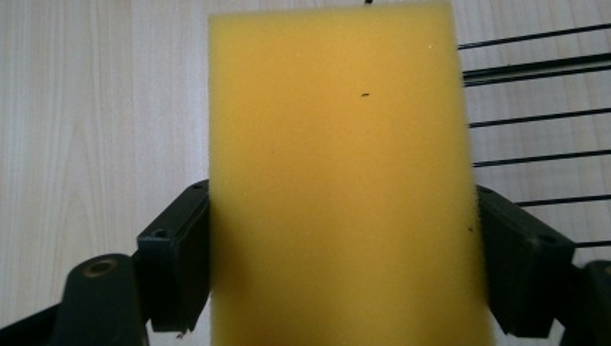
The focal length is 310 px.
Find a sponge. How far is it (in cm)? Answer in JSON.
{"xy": [339, 179], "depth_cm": 7.5}
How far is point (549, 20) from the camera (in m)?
0.168
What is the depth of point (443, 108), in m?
0.076
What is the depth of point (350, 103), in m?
0.076
